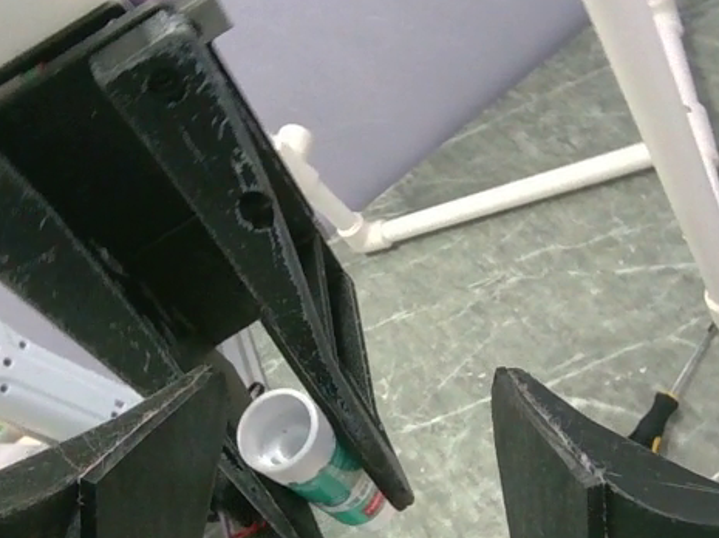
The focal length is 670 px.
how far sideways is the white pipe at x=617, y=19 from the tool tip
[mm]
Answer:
right: 112mm
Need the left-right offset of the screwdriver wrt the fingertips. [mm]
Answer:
right: 206mm
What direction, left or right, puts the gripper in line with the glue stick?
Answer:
left
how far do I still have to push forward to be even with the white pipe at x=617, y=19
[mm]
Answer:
216mm
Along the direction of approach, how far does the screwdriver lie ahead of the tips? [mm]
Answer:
166mm
